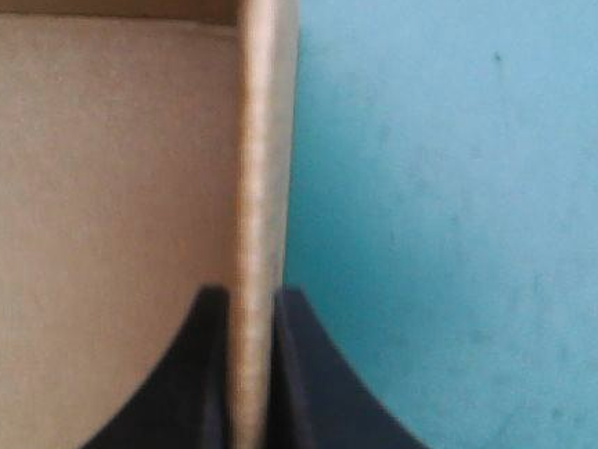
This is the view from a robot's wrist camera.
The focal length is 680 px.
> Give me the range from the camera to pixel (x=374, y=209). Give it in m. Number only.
0.183
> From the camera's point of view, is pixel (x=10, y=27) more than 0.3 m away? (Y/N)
N
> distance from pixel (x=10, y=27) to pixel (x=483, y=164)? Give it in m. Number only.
0.125
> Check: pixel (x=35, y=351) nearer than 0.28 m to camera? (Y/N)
Y
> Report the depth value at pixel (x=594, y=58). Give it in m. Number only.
0.177
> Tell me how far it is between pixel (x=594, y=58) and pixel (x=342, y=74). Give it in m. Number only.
0.063
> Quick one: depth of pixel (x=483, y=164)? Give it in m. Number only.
0.180
